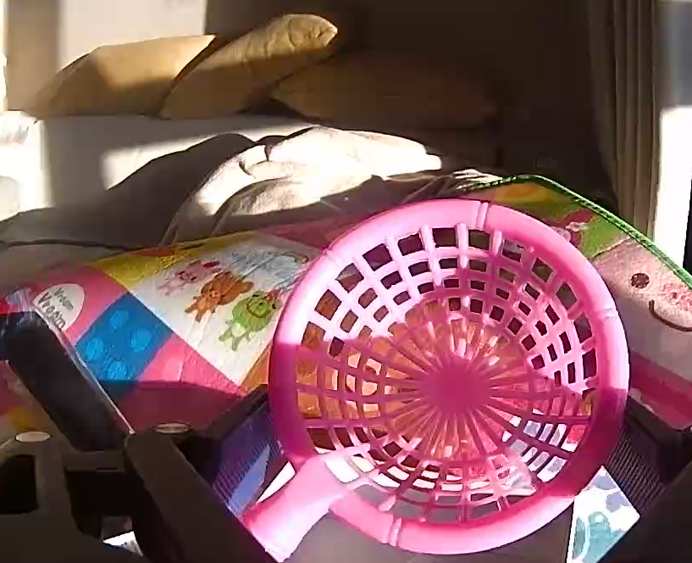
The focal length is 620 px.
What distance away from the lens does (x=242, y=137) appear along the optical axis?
46.89 inches

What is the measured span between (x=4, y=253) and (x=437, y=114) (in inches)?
40.33

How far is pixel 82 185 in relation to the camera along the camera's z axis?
1.389m

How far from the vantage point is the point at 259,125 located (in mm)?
1211

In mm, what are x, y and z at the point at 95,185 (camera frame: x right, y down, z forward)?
(-587, -213, 1376)

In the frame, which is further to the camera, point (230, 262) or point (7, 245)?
point (7, 245)

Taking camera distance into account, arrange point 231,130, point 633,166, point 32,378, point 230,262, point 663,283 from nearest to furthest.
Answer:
point 32,378 → point 663,283 → point 230,262 → point 633,166 → point 231,130

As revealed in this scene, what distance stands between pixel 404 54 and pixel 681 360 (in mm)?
895

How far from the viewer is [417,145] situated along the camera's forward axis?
3.249 feet

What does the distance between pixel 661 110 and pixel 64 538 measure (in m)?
0.809

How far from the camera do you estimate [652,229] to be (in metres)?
0.749

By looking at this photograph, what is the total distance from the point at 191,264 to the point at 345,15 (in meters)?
0.732

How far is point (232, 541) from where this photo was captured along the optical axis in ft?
0.219

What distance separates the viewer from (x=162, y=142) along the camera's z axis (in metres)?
1.280

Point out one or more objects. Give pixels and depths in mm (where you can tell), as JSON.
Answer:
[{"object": "blanket", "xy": [294, 174], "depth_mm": 980}, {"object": "pink plastic strainer basket", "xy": [451, 377]}]

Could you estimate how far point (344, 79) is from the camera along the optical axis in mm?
1123

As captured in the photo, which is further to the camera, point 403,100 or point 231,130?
point 231,130

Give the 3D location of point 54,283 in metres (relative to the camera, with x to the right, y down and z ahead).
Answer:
(-0.357, 0.007, 0.714)
